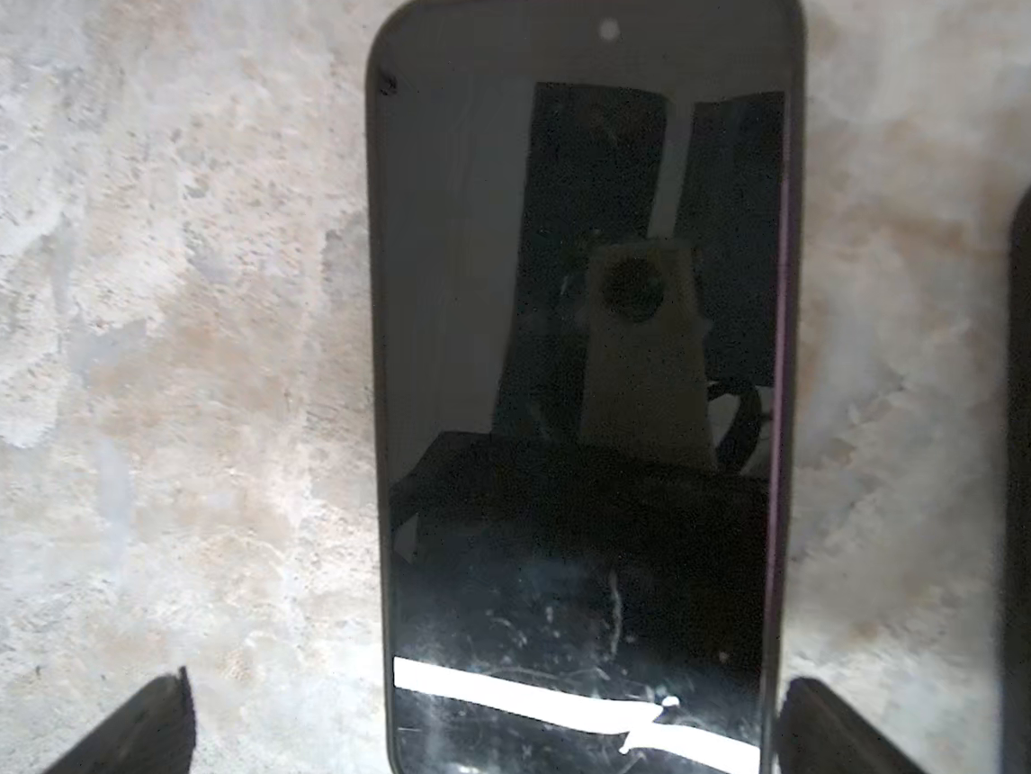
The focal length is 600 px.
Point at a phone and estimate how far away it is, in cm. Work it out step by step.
Location: (584, 111)
Edge pixels: (376, 397), (791, 406)
Size in the image = √((791 - 376)² + (406 - 397)²) = 415 px
Actual size ≈ 7.6 cm
Depth = focal length × actual size / size in the image = 600 × 7.6 / 415 = 11.0 cm
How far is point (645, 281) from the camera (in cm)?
10.6
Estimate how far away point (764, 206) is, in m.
0.100
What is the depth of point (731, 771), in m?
0.111
